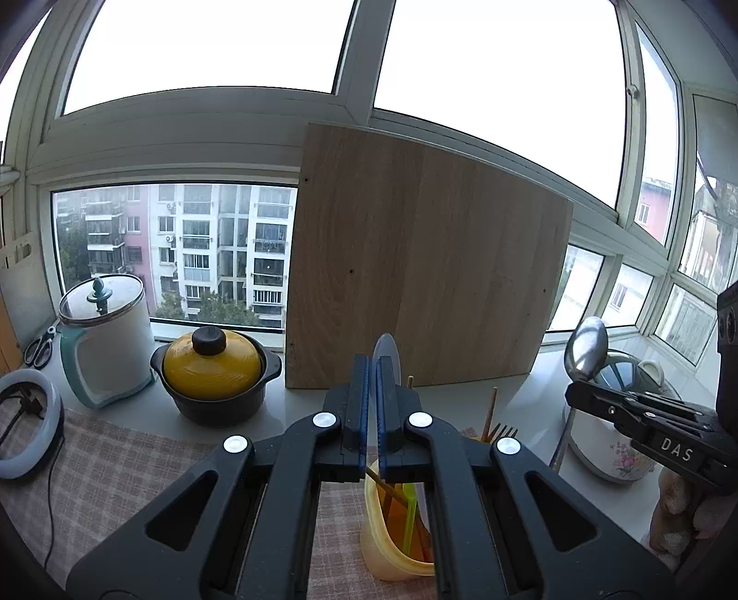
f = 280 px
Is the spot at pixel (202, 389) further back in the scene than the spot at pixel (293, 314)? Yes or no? no
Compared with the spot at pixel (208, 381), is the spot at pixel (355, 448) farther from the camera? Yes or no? no
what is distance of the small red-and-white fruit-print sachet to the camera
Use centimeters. I don't see any small red-and-white fruit-print sachet in this image.
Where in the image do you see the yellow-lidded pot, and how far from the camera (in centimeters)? (213, 369), 31.5 cm
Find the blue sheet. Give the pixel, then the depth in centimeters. I can't answer that: there isn't a blue sheet in the photo.
